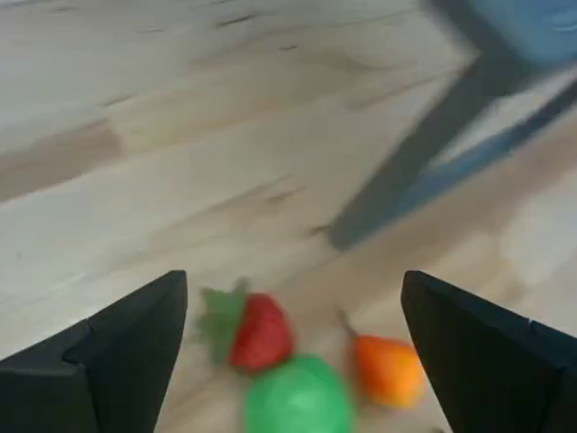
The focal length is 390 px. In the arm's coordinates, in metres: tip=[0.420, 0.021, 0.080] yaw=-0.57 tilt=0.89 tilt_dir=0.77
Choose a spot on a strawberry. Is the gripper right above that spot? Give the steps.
Strawberry: pixel (263, 333)
Spot straight below the gripper: (253, 334)
Offset right in the picture ~ 0.004 m
Offset up in the picture ~ 0.000 m
Picture right, in the arm's axes = (cos(yaw), sin(yaw)) = (cos(-0.57), sin(-0.57)) = (0.842, -0.540)
Picture up, in the arm's axes = (-sin(yaw), cos(yaw)) = (0.540, 0.842)
Move = offset right * picture right + offset up * picture up = 0.004 * (0.842, -0.540) + 0.000 * (0.540, 0.842) = (0.003, -0.002) m
Target = tip + move = (0.420, 0.021) + (0.003, -0.002) = (0.423, 0.019) m
Length of the move = sqrt(0.003**2 + (-0.002)**2) = 0.004 m
Lined up (within 0.02 m)? 0.004 < 0.02, so yes
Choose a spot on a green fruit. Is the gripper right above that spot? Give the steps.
Green fruit: pixel (298, 397)
Spot straight below the gripper: (253, 334)
Offset right in the picture ~ 0.021 m
Offset up in the picture ~ -0.023 m
Picture right, in the arm's axes = (cos(yaw), sin(yaw)) = (cos(-0.57), sin(-0.57)) = (0.842, -0.540)
Picture up, in the arm's axes = (-sin(yaw), cos(yaw)) = (0.540, 0.842)
Move = offset right * picture right + offset up * picture up = 0.021 * (0.842, -0.540) + (-0.023) * (0.540, 0.842) = (0.005, -0.031) m
Target = tip + move = (0.420, 0.021) + (0.005, -0.031) = (0.425, -0.010) m
Length of the move = sqrt(0.005**2 + (-0.031)**2) = 0.031 m
Lined up (within 0.02 m)? 0.031 >= 0.02, so no
